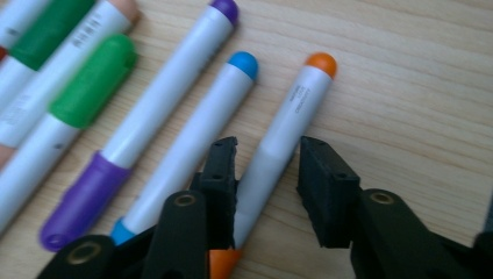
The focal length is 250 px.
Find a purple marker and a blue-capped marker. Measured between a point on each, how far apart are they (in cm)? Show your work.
Purple marker: pixel (87, 197), depth ≈ 10.7 cm
Blue-capped marker: pixel (224, 95), depth ≈ 10.8 cm
Gap across the image ≈ 7.3 cm
Depth gap = 10.8 - 10.7 = 0.1 cm
Straight-line distance = √(gap across the image² + depth gap²) = √(7.3² + 0.1²) = 7.3 cm
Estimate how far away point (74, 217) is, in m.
0.106
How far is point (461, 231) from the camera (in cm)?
10.7
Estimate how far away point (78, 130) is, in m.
0.117
